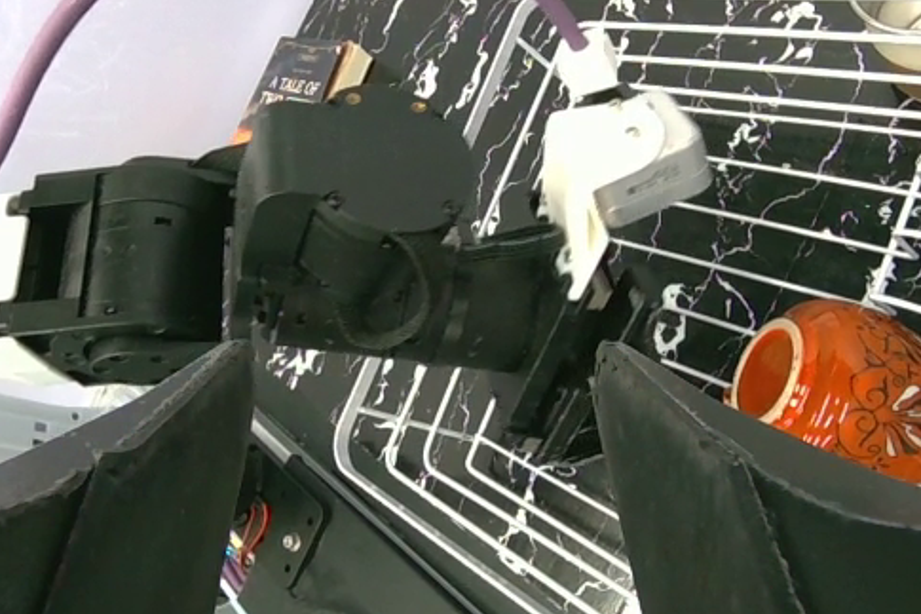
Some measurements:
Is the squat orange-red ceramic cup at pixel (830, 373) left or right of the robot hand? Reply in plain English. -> Looks like right.
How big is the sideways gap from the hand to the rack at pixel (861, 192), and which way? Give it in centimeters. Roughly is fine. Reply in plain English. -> About 24 cm to the right.
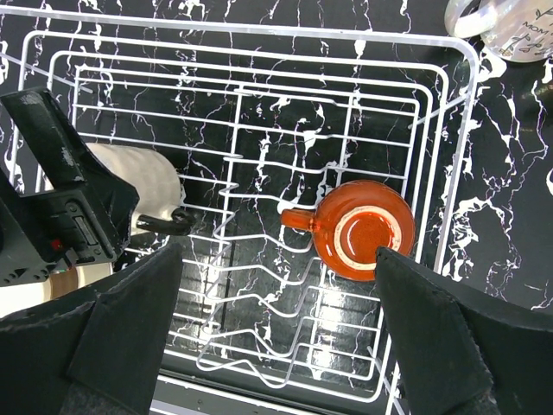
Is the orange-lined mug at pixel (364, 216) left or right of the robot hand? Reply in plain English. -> Looks like right.
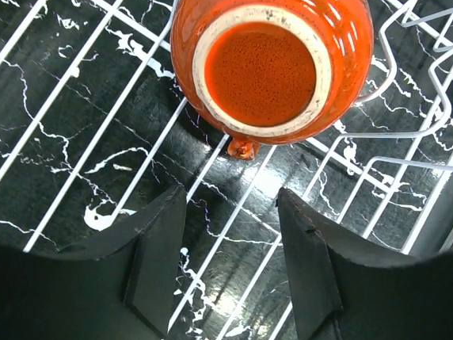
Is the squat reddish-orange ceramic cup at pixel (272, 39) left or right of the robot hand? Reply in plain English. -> Looks like right.
